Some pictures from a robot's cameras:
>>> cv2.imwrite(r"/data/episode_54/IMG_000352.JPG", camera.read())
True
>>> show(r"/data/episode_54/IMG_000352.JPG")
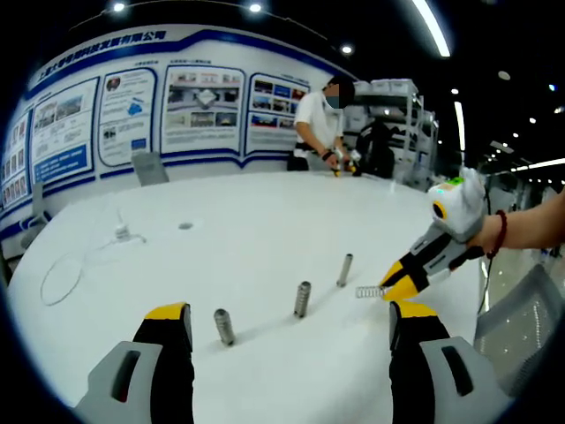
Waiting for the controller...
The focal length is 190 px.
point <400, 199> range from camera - 88 centimetres
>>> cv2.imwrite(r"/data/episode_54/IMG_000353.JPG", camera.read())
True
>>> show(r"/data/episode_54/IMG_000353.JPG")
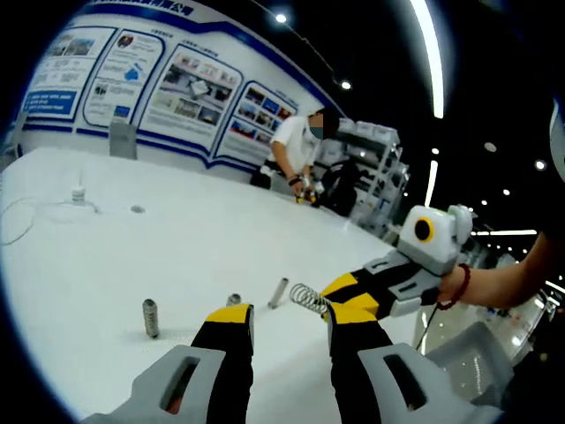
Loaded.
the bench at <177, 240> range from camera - 34 centimetres
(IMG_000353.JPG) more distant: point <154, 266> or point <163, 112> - point <163, 112>
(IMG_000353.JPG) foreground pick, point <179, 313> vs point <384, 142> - point <179, 313>
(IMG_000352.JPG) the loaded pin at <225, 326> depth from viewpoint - 16 centimetres
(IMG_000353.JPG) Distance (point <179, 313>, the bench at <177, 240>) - 19 centimetres
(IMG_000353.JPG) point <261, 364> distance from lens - 17 centimetres
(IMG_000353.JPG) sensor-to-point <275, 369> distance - 17 centimetres
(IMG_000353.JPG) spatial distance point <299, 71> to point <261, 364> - 309 centimetres
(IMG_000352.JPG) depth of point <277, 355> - 17 centimetres
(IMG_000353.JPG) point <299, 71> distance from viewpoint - 218 centimetres
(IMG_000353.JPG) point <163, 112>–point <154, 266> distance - 198 centimetres
